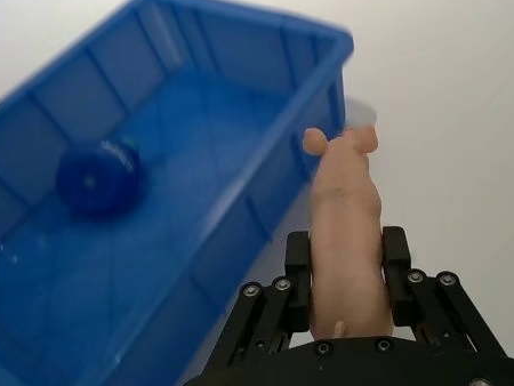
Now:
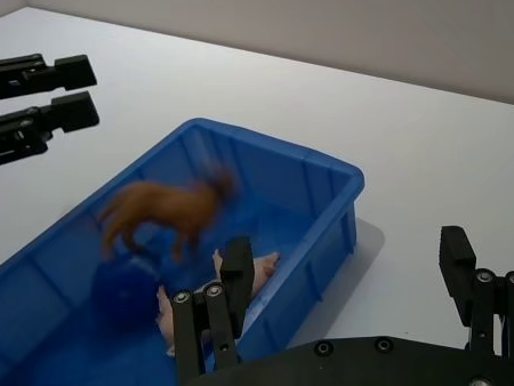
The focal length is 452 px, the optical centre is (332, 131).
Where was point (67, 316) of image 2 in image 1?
[28, 213]
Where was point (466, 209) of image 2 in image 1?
[462, 80]
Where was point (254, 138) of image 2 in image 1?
[221, 6]
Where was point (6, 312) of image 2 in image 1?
out of view
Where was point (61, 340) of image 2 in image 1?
[23, 238]
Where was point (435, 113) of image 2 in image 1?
out of view
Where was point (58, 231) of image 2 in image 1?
out of view
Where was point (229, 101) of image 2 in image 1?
out of view
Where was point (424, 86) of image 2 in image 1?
out of view
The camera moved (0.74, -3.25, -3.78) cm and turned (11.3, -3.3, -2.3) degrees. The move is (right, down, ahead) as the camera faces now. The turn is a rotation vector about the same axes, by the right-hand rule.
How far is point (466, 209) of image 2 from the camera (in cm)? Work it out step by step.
Match in image 1: (462, 80)
Lens distortion: small
Corrected for the turn = (462, 80) rotated by (-11.3, 3.3, 2.3) degrees = (491, 175)
Parallax in y = 175 - 209 = -34 px
Pixels from centre = 175 - 131 = 44 px
Depth = (focal length * move down - pixels from centre * move ahead) / parallax = (452 * (-3.25) - 44 * (-3.78)) / (-34) = (-1469 - (-166.32)) / (-34) = -1302.68 / (-34) = 38.3 cm
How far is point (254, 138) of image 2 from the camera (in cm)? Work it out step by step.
Match in image 1: (221, 6)
Lens distortion: small
Corrected for the turn = (221, 6) rotated by (-11.3, 3.3, 2.3) degrees = (255, 95)
Parallax in y = 95 - 138 = -43 px
Pixels from centre = 95 - 131 = -36 px
Depth = (focal length * move down - pixels from centre * move ahead) / parallax = (452 * (-3.25) - (-36) * (-3.78)) / (-43) = (-1469 - 136.08) / (-43) = -1605.08 / (-43) = 37.3 cm
